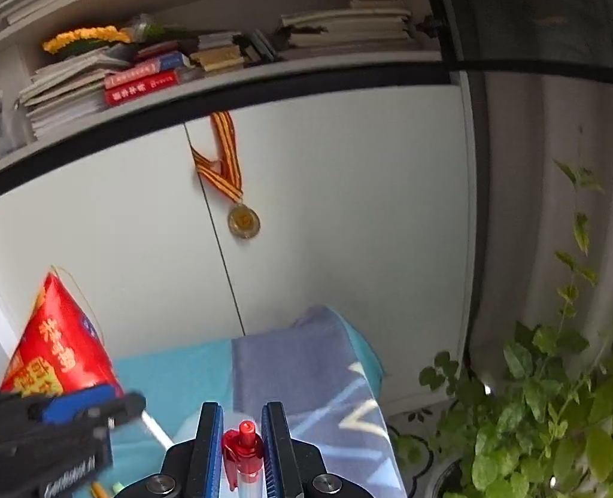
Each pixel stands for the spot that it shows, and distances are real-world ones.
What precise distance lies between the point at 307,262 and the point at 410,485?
579 mm

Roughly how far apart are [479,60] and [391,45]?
20.9 cm

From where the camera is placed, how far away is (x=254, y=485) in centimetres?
10.9

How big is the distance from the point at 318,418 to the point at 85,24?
87.1 centimetres

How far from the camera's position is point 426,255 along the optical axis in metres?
0.754

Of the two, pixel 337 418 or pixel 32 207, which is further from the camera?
pixel 32 207

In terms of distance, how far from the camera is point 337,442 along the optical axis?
0.331 metres

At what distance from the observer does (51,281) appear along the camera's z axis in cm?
37.1

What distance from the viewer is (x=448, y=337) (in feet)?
2.805

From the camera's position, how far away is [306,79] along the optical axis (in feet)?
1.978

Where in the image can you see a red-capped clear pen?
(248,483)

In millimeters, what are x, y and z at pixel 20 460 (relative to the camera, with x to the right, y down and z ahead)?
(-108, 77, 91)

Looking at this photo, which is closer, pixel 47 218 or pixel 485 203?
pixel 47 218

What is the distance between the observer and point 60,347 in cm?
34.7

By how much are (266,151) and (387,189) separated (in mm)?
233

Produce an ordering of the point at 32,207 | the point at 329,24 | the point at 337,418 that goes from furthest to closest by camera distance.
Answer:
the point at 329,24
the point at 32,207
the point at 337,418

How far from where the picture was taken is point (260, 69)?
0.584m

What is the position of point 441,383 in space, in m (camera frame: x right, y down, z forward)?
(0.242, 0.219, 0.581)
